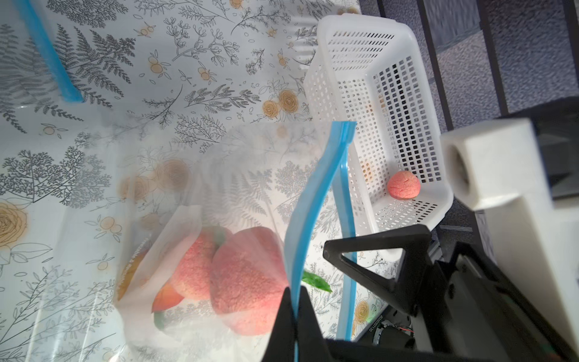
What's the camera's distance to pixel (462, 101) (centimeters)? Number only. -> 44.2
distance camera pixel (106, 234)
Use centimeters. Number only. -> 22.0
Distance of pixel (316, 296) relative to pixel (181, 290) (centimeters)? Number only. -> 23.0
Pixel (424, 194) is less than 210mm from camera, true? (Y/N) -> N
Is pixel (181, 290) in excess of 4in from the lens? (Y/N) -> Y
